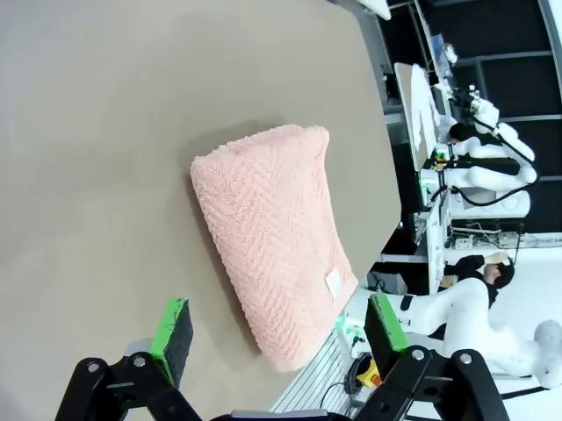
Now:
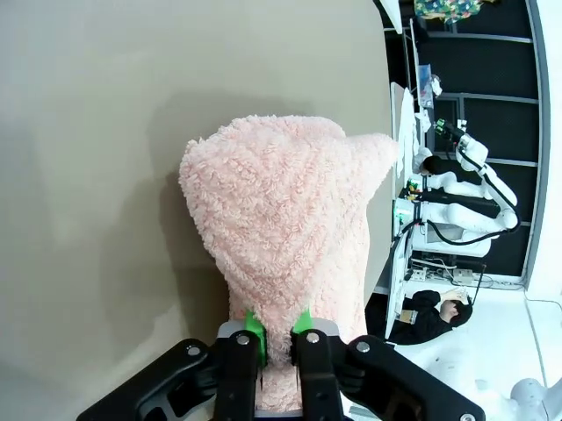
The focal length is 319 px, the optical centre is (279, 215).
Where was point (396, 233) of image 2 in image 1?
[426, 203]
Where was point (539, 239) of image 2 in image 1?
out of view
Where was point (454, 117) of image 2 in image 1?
[473, 83]
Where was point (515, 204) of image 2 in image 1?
[532, 159]
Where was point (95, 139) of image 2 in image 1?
[161, 165]
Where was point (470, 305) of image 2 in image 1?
[511, 265]
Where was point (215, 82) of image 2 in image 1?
[212, 125]
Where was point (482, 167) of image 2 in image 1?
[494, 128]
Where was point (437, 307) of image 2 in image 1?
[481, 270]
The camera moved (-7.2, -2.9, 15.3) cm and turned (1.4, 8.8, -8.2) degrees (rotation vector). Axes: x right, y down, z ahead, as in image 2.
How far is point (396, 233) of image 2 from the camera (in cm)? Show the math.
In image 1: (426, 203)
Lens distortion: too large to triangulate
Estimated depth ≈ 168.5 cm
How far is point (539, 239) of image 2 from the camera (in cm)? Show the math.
In image 1: out of view, so can't triangulate
Estimated depth ≈ 331.8 cm
